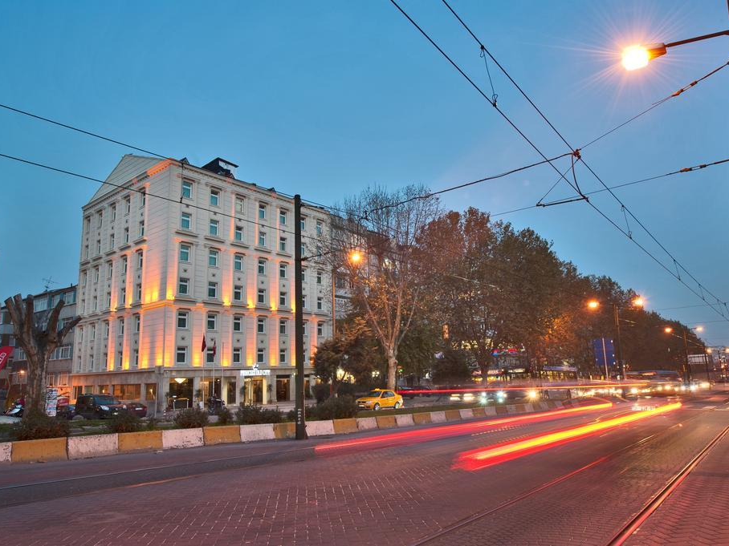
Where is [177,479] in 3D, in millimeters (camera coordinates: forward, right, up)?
(9389, -3549, -3923)

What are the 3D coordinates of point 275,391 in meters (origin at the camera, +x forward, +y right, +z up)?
(49.79, -8.92, -11.95)

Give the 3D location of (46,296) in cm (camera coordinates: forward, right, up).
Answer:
(7302, -4665, -342)

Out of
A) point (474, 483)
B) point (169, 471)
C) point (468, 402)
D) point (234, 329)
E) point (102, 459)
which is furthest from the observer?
point (234, 329)

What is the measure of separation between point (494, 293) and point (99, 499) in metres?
34.5

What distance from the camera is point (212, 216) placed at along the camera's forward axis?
47592mm

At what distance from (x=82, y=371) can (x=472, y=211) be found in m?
43.0

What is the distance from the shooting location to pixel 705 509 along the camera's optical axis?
6793 millimetres

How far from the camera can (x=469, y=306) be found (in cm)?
3937

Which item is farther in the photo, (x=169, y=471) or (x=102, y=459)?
(x=102, y=459)

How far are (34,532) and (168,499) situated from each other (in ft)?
6.54

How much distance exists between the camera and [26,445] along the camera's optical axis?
1310 centimetres

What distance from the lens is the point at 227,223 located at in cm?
4839

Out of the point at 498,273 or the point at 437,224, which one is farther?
the point at 498,273

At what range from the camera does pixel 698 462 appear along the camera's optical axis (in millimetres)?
10737

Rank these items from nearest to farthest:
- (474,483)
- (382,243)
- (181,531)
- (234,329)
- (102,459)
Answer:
1. (181,531)
2. (474,483)
3. (102,459)
4. (382,243)
5. (234,329)

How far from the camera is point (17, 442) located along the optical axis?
12974mm

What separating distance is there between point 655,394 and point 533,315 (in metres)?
25.6

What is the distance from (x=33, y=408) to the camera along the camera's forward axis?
1620 cm

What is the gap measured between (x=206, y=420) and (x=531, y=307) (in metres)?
30.9

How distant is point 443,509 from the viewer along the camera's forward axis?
682 cm

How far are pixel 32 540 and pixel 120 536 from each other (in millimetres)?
935

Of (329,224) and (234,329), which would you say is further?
(234,329)
